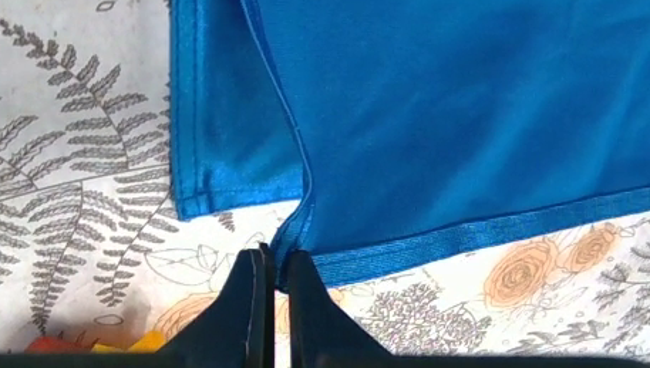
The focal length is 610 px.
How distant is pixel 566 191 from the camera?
262 mm

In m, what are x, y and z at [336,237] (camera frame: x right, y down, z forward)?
(0.004, 0.019, 0.215)

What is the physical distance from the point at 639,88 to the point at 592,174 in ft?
0.127

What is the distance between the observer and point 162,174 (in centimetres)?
17.4

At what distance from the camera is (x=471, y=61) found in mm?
202

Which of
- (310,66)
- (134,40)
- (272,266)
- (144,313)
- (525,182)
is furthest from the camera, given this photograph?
(525,182)

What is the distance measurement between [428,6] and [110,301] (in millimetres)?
135

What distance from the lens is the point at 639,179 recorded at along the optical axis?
282mm

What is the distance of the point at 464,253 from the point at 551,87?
7.5 centimetres

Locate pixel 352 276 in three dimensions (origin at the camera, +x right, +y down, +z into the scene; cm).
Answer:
(1.0, 3.5, 23.0)

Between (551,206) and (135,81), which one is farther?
(551,206)

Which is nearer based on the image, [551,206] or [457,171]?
[457,171]

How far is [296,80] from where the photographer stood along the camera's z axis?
0.177 metres

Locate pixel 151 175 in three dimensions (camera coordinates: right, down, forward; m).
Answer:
(-0.050, -0.002, 0.173)

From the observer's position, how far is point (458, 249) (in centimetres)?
25.0

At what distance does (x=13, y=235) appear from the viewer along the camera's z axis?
0.539 feet

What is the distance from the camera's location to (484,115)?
216 mm

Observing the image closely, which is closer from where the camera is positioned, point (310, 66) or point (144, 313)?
point (310, 66)

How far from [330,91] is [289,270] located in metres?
0.076

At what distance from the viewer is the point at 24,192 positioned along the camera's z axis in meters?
0.159

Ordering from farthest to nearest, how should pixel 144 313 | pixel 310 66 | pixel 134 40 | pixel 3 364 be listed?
pixel 144 313
pixel 310 66
pixel 134 40
pixel 3 364

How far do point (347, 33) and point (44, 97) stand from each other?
0.084 meters

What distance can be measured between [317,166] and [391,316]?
0.092 metres
